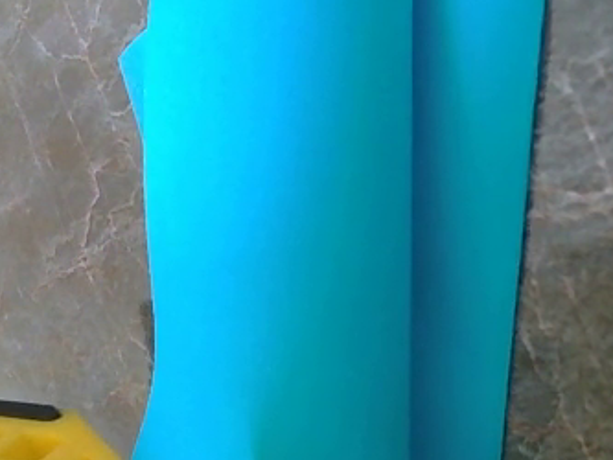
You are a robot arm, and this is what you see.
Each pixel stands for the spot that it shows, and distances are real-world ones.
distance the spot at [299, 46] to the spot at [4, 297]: 15.0 centimetres.
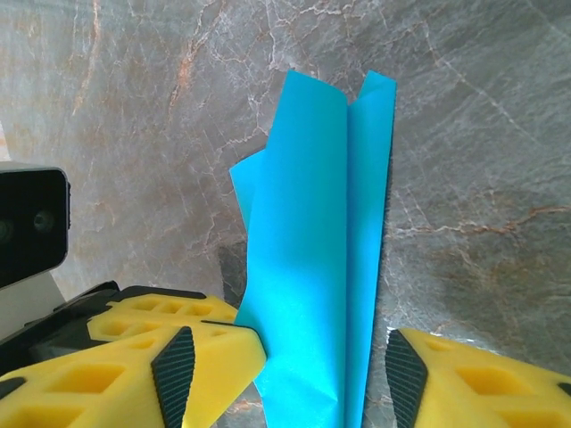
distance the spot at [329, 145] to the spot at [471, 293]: 5.8 centimetres.
